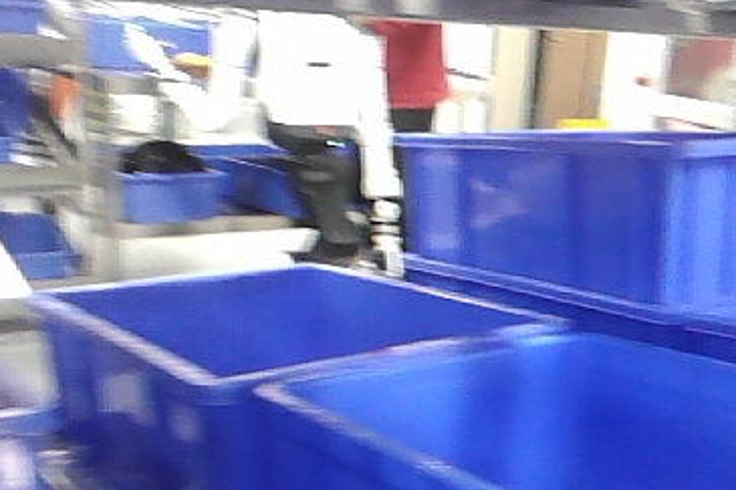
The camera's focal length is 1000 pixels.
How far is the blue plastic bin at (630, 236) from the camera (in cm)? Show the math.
True size: about 15.4 cm
Endpoints: (630, 299), (632, 133)
Size in pixels = sqrt((632 - 630)^2 + (299 - 133)^2) = 166 px
Depth = focal length * true size / size in pixels = 1000 * 15.4 / 166 = 92.8 cm
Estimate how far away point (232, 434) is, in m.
0.702
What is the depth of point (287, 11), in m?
0.984
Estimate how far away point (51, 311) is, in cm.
94.4
